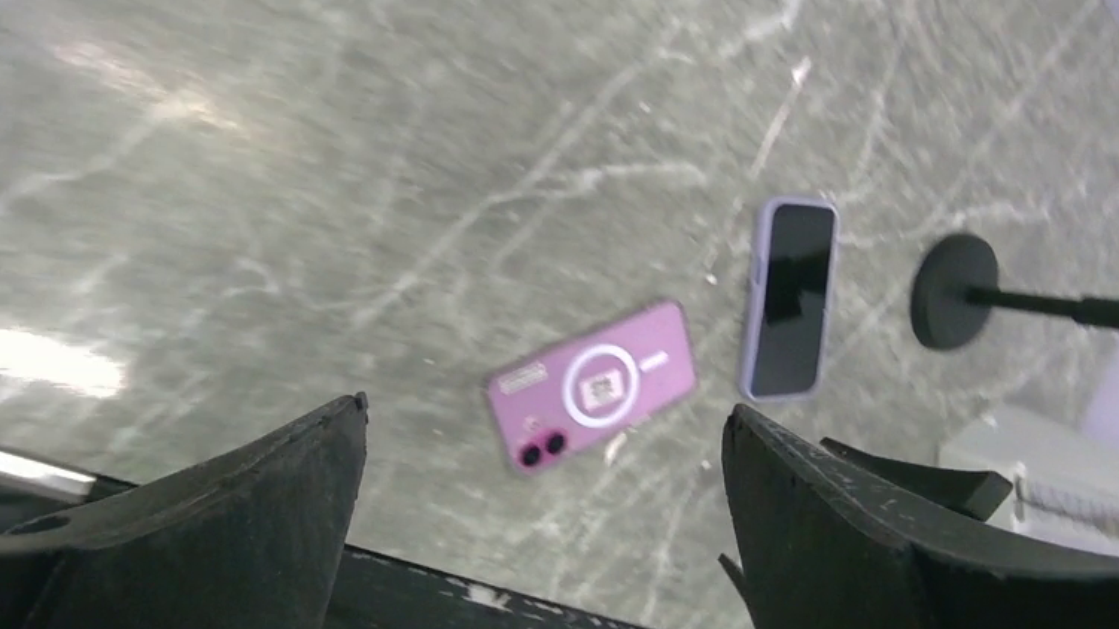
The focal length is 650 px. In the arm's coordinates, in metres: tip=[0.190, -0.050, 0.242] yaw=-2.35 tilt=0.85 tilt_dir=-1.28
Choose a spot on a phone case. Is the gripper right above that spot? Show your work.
Phone case: pixel (583, 391)
Where the gripper would land: (356, 303)
Offset right in the picture ≈ 0.142 m
Offset up in the picture ≈ -0.066 m
Picture right, in the arm's axes = (cos(yaw), sin(yaw)) = (cos(-2.35), sin(-2.35)) = (-0.703, -0.711)
Picture up, in the arm's axes = (-sin(yaw), cos(yaw)) = (0.711, -0.703)
Move = offset right · picture right + offset up · picture up = 0.142 · (-0.703, -0.711) + (-0.066) · (0.711, -0.703) = (-0.147, -0.055) m
Goal = tip + move = (0.190, -0.050) + (-0.147, -0.055) = (0.043, -0.105) m
Distance to move = √((-0.147)² + (-0.055)²) = 0.157 m
Lined up (within 0.02 m)? 0.157 ≥ 0.02, so no
